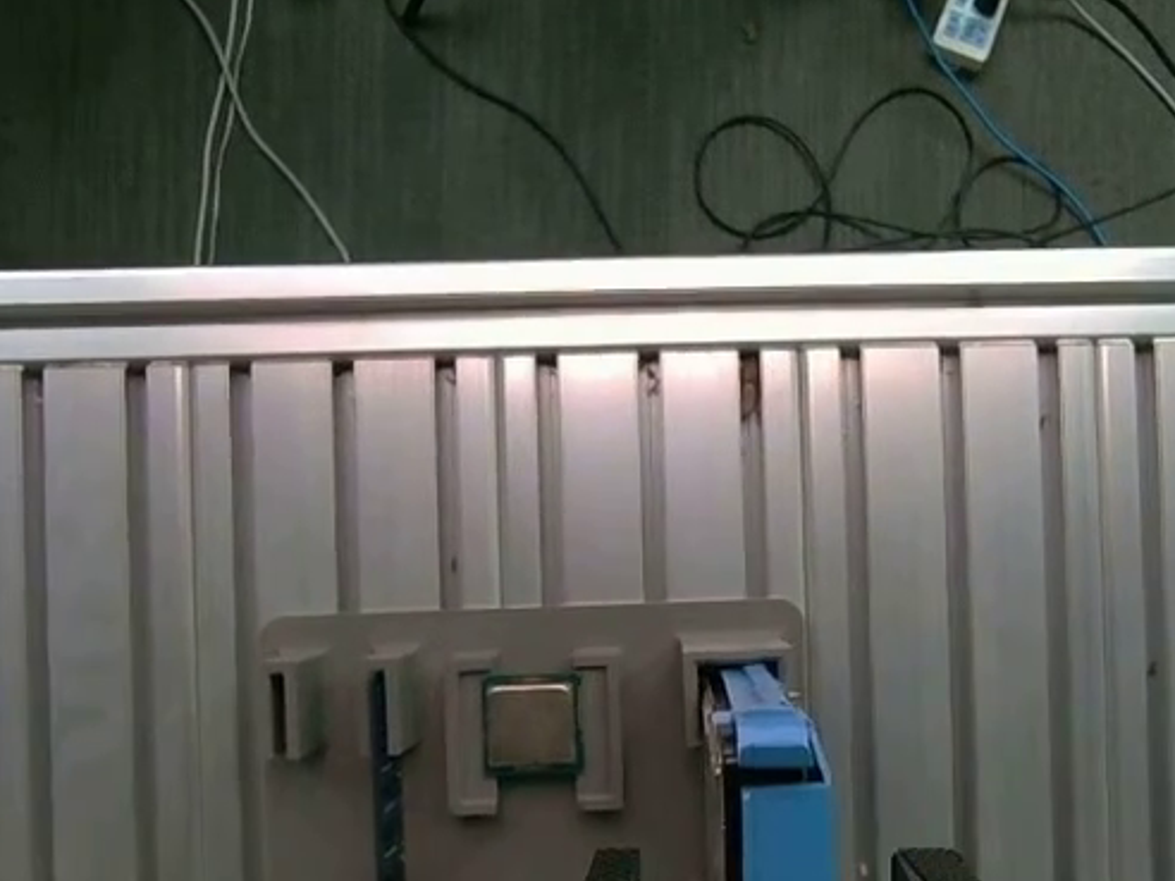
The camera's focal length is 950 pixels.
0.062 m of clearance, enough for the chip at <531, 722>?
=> yes
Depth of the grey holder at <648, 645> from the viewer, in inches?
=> Roughly 14.3 in.
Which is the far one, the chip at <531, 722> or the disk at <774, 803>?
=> That's the chip.
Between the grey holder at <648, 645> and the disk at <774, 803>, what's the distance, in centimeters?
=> Looks like 15.6 cm.
